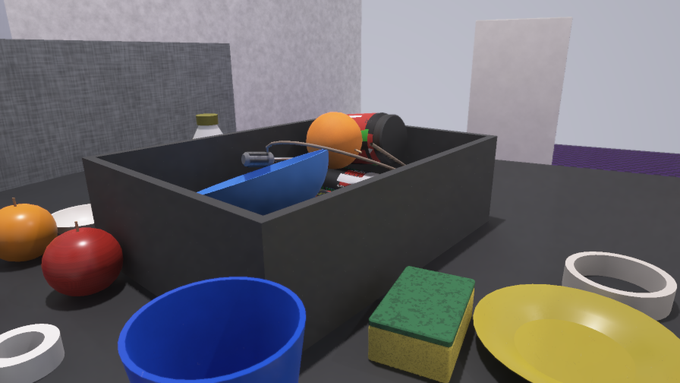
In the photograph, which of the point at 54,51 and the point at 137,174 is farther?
the point at 54,51

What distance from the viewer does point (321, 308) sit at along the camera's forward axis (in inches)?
14.00

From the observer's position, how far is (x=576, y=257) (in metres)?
0.450

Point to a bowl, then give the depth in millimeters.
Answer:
(275, 184), 418 millimeters

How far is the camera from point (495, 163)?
92.9 centimetres

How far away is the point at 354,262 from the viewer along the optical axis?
0.380 meters

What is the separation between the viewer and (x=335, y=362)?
336 mm

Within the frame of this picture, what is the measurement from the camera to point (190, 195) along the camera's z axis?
0.344m

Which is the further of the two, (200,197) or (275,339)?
(200,197)

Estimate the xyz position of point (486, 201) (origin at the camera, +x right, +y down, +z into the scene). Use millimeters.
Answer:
(198, 14, 592)

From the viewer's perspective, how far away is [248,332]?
264mm

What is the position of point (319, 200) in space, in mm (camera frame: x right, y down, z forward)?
(-15, 7, 330)

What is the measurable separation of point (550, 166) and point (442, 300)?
0.669m

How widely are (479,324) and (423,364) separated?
0.065 m

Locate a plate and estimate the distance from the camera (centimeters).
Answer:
(574, 337), 35.7 centimeters

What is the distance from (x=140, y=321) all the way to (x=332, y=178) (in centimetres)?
43.1

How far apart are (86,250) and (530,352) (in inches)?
15.56

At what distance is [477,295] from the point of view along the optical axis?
0.427 m

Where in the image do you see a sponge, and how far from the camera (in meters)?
(422,323), 0.320 meters

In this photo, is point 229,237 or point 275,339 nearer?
point 275,339
